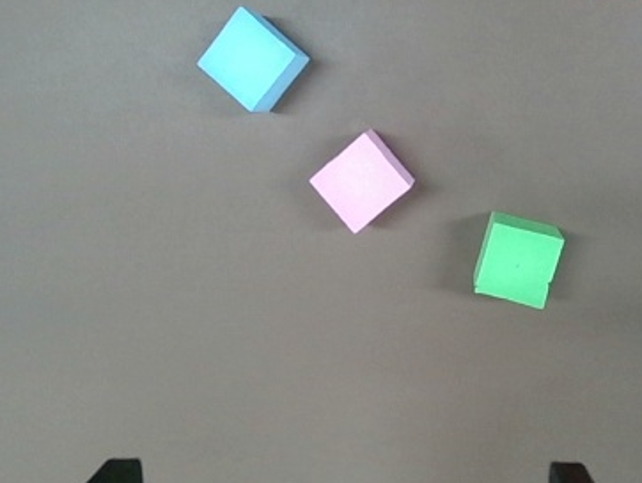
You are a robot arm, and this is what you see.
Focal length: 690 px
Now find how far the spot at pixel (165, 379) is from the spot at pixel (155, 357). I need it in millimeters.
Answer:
24mm or so.
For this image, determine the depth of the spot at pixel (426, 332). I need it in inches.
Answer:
25.4in.
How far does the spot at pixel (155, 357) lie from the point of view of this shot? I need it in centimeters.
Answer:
Maybe 70.0cm.
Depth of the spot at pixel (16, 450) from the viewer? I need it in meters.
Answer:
Looks like 0.749m.
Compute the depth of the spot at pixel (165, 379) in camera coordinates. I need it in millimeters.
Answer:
It's roughly 703mm from the lens.
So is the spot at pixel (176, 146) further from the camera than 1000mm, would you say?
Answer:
no
